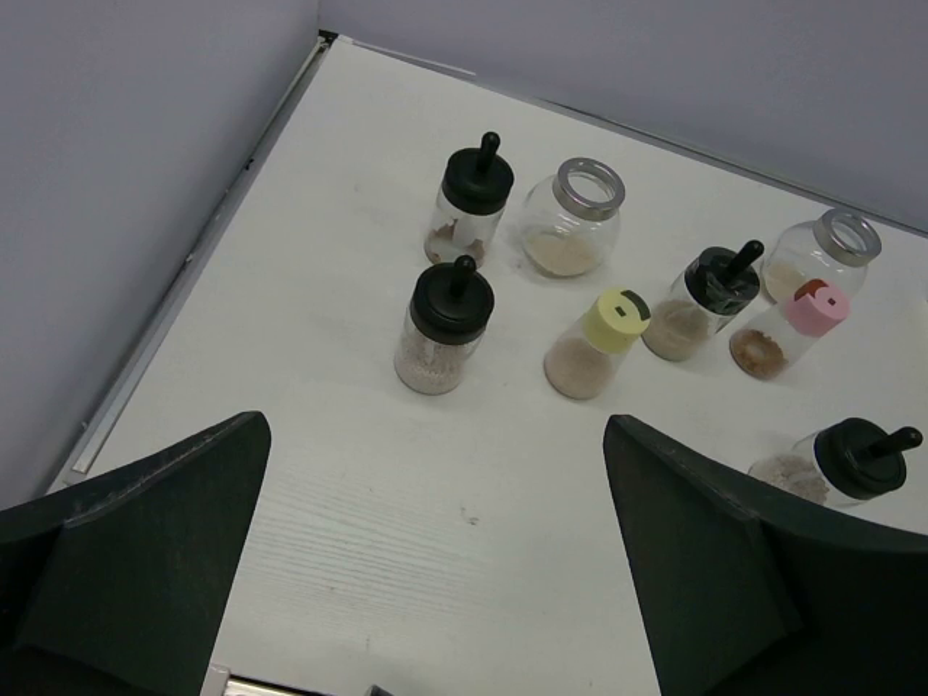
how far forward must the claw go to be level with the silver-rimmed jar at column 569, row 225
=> Roughly 35.5 centimetres ahead of the tips.
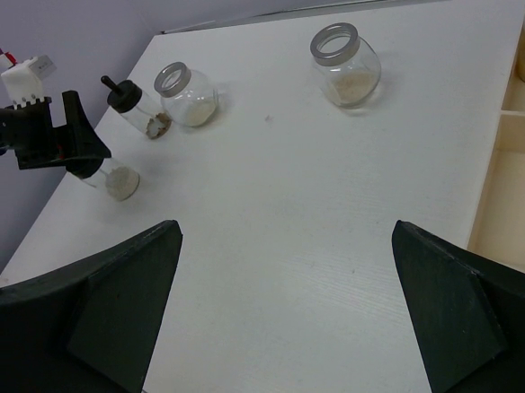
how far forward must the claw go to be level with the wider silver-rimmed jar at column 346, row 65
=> Roughly 34.9 centimetres ahead of the tips.
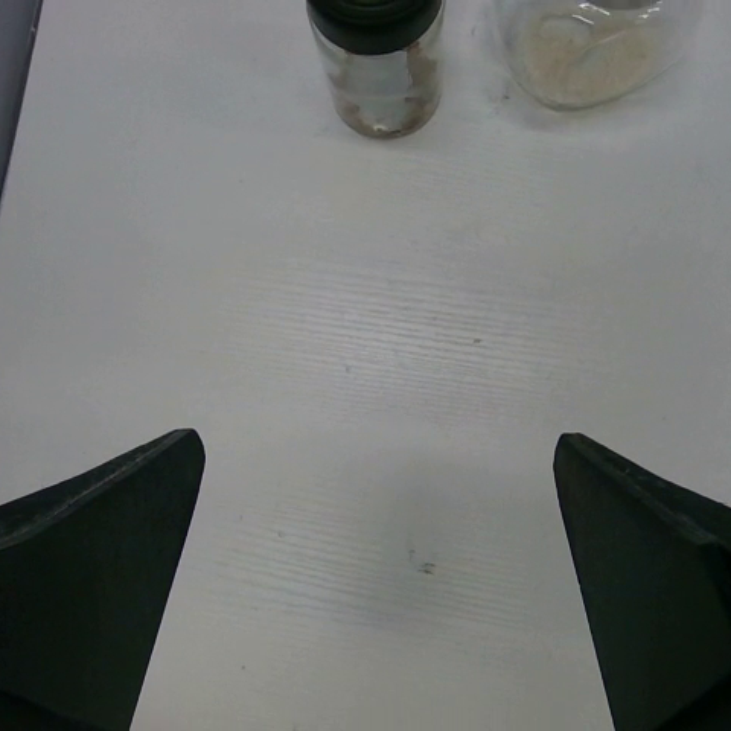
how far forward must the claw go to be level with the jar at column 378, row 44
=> Roughly 18.9 centimetres ahead of the tips.
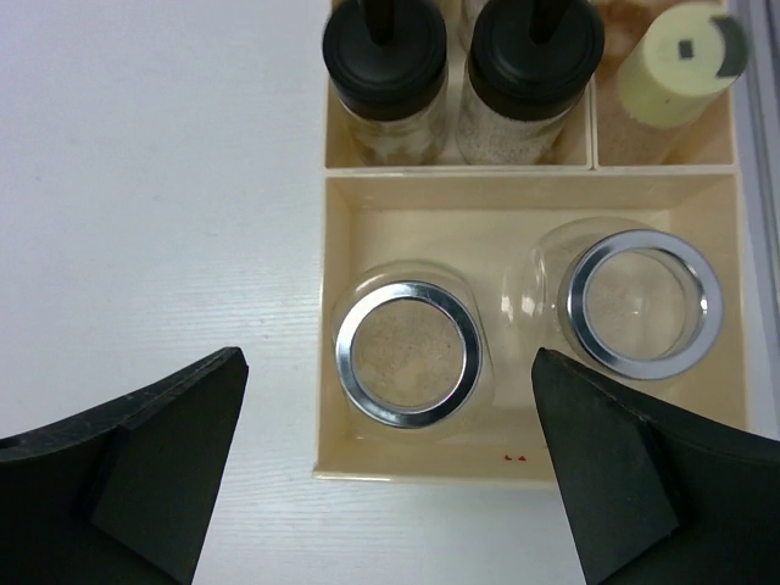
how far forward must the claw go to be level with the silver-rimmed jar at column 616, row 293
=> Roughly 12.3 centimetres ahead of the tips.
